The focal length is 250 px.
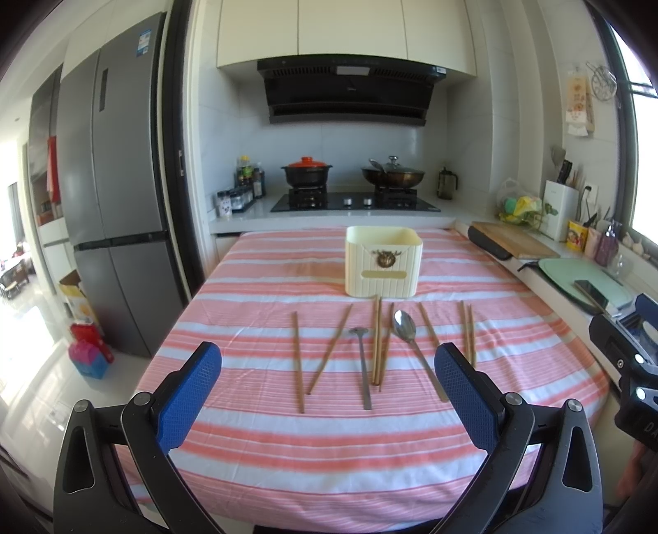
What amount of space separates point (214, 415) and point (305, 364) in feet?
0.54

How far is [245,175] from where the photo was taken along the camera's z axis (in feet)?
4.15

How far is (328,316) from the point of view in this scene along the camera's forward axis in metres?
0.49

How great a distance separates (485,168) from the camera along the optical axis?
97.6 cm

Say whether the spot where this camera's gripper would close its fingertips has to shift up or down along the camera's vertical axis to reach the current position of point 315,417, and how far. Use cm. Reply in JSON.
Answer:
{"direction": "down", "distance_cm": 15.5}

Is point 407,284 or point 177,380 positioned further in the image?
point 407,284

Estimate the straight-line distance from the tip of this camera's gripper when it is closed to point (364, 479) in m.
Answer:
0.21

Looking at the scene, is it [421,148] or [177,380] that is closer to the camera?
[177,380]

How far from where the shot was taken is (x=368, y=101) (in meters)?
1.11

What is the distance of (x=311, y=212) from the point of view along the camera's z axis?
40.10 inches

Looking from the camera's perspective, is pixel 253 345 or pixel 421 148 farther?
pixel 421 148

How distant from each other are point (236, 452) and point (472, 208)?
1376 millimetres

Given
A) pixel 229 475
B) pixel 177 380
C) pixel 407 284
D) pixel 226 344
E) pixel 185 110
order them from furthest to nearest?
pixel 185 110
pixel 407 284
pixel 226 344
pixel 229 475
pixel 177 380

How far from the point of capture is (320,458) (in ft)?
0.78

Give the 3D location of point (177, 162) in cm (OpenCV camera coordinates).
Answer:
(-55.7, -40.6, 76.3)

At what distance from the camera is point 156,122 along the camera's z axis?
2.271 feet

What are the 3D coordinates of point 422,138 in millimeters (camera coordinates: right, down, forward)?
(580, -815, 1319)

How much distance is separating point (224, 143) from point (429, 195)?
1201mm

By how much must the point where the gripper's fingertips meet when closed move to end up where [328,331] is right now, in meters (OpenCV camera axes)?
(0.003, 0.073, 0.322)

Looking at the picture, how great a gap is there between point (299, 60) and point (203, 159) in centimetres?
61.1

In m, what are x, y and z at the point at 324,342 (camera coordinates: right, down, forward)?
(-0.004, 0.122, 0.426)

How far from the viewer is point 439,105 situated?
3.986 ft

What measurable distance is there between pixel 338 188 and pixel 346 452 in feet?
4.60

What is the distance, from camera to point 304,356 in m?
0.40

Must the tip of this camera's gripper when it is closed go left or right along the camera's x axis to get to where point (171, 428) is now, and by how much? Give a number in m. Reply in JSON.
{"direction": "left", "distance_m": 0.051}

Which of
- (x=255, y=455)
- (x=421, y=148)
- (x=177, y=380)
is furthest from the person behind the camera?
(x=421, y=148)

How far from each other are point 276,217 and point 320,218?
0.17 m
